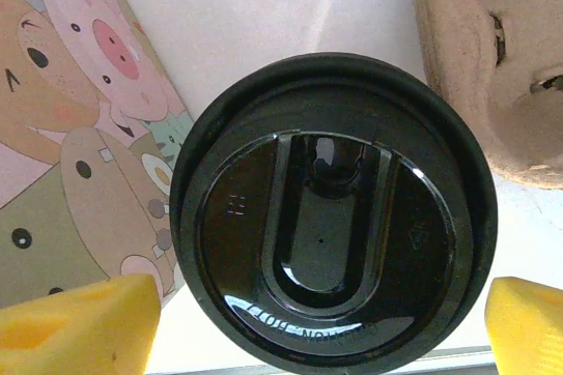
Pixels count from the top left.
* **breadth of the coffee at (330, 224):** 8.0 cm
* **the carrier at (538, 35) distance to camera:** 15.9 cm
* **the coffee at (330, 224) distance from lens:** 9.4 cm
